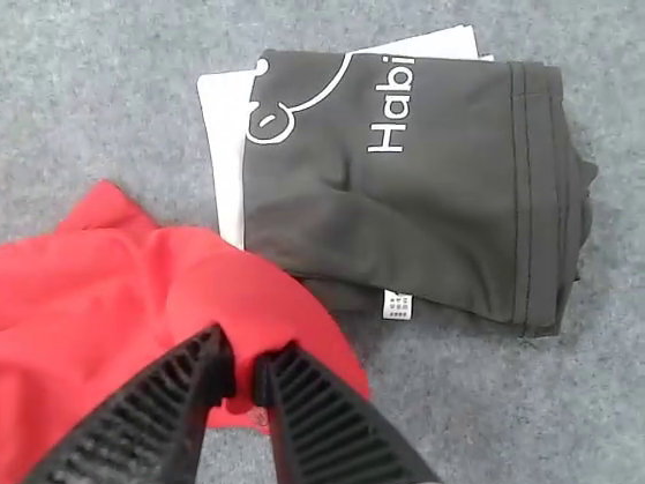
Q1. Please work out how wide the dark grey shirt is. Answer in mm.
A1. 180 mm

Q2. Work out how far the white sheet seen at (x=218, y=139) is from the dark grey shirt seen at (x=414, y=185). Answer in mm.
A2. 115 mm

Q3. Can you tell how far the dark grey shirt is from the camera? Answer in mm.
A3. 277 mm

